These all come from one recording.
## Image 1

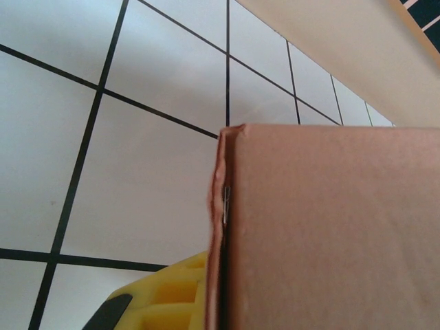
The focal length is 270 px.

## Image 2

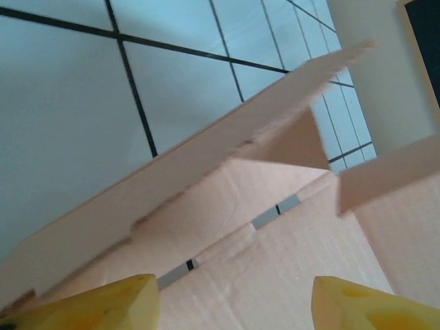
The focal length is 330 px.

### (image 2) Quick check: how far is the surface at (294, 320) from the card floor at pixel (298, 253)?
2.6 centimeters

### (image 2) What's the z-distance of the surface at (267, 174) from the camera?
11.2 centimeters

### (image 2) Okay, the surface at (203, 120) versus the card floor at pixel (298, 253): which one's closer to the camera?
the card floor at pixel (298, 253)

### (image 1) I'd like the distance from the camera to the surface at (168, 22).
22.9 centimeters

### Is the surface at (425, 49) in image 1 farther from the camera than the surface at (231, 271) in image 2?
yes

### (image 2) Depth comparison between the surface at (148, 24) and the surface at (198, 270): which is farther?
the surface at (148, 24)

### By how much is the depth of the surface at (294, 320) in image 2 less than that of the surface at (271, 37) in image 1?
21.5 centimeters

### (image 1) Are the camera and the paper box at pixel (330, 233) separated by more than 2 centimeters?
yes

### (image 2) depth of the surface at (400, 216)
12.2 centimeters

